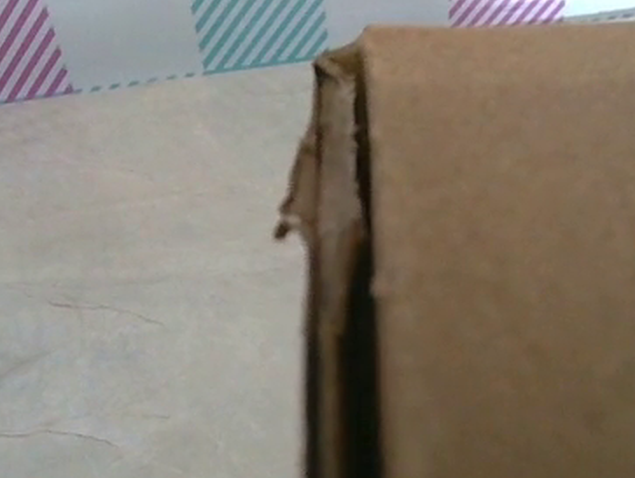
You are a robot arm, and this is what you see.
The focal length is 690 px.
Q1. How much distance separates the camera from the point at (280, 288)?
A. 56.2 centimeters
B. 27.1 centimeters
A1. B

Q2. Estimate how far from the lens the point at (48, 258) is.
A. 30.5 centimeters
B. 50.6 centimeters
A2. A

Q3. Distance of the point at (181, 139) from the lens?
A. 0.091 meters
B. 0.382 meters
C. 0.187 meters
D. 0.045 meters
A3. B

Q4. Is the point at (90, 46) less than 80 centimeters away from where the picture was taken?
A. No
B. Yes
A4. B

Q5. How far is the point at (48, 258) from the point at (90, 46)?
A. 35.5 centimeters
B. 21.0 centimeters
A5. B

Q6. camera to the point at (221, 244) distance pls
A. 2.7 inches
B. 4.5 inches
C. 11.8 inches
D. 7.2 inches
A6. C

